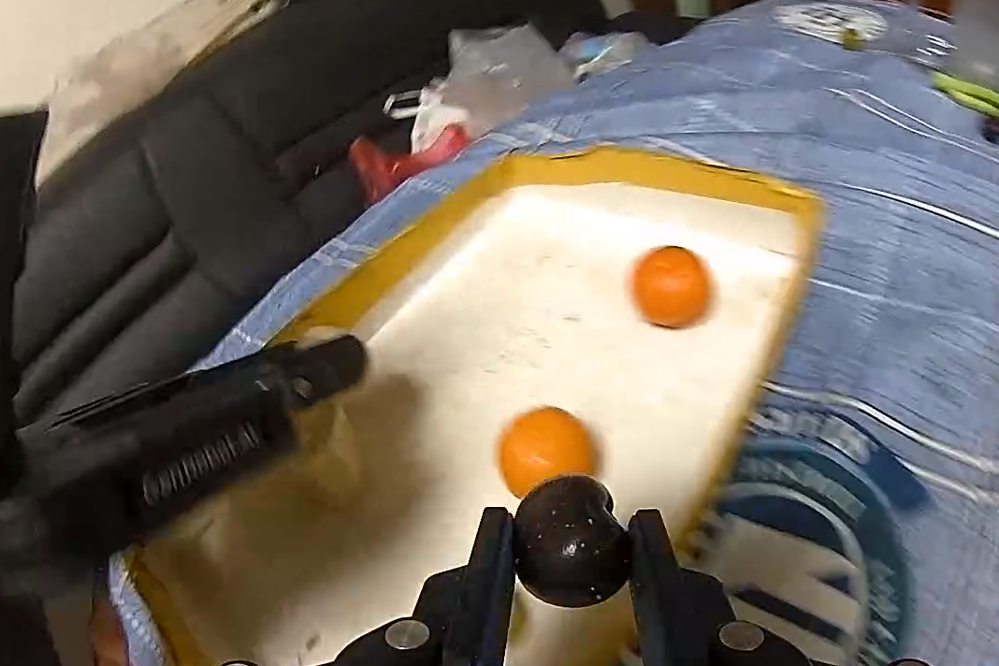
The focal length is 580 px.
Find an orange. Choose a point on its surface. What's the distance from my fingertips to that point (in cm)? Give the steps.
Where the fingertips would meet: pixel (569, 532), depth: about 12.9 cm
Orange: pixel (669, 281), depth: about 23.4 cm
Ahead = object depth - fingertip depth = 23.4 - 12.9 = 10.5 cm
Right of the fingertips: about 4.2 cm
Down from the fingertips: about -7.5 cm
Straight-line distance = sqrt(ahead^2 + right^2 + down^2) = sqrt(10.5^2 + 4.2^2 + (-7.5)^2) = 13.6 cm
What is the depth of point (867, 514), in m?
0.18
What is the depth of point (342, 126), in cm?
88.8
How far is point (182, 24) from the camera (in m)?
0.77
